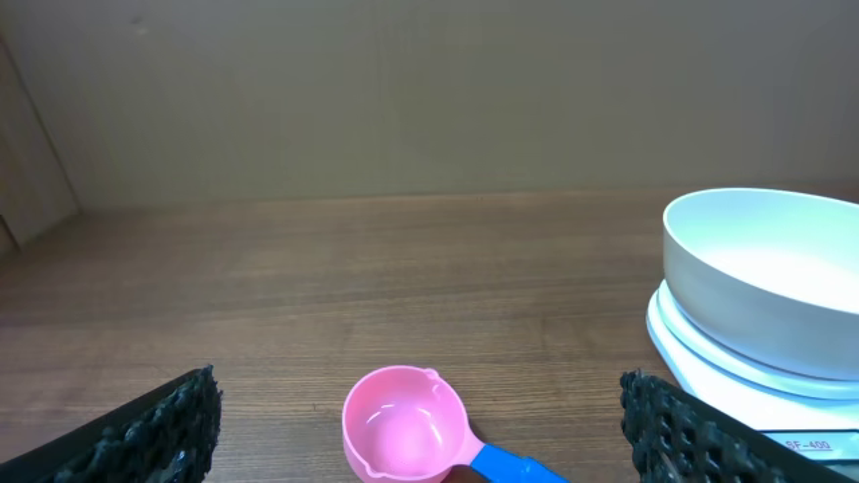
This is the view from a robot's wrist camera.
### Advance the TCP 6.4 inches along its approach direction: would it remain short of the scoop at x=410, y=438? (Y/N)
N

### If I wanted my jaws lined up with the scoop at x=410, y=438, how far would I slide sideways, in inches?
I'd say 0.5 inches left.

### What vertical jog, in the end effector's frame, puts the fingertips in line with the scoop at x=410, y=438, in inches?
Move the gripper 6.3 inches down.

